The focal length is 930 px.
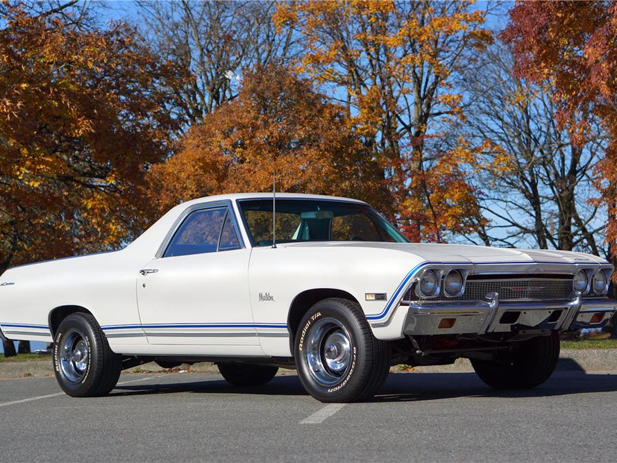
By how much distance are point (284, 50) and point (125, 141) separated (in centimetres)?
1406

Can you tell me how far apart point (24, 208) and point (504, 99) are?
55.3ft

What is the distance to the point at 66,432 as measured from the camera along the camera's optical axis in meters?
6.06

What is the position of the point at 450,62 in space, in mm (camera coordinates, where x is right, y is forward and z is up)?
(4559, 29853, 5404)

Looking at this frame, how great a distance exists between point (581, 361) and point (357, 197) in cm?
1150

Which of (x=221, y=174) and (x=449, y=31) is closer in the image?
(x=221, y=174)

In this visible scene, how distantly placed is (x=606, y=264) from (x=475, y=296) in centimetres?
150

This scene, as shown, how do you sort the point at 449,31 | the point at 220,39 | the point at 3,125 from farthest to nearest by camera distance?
the point at 220,39 → the point at 449,31 → the point at 3,125

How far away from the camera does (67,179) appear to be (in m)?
22.3

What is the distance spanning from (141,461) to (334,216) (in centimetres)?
402

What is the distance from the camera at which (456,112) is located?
29119 mm

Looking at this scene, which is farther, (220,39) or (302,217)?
(220,39)

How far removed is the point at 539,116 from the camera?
100ft

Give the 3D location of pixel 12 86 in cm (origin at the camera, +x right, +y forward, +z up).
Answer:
(-574, 1801, 282)

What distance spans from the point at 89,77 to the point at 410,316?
16.0 m

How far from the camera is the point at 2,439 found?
5.89 m

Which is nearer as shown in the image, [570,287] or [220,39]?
[570,287]

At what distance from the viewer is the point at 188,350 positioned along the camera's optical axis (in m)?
8.07

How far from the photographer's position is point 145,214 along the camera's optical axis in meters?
21.2

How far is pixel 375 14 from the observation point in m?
29.1

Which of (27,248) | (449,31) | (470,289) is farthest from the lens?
(449,31)

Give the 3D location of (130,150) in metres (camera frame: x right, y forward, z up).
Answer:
(-4.02, 20.92, 1.83)

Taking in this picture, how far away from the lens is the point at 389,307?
21.3 ft
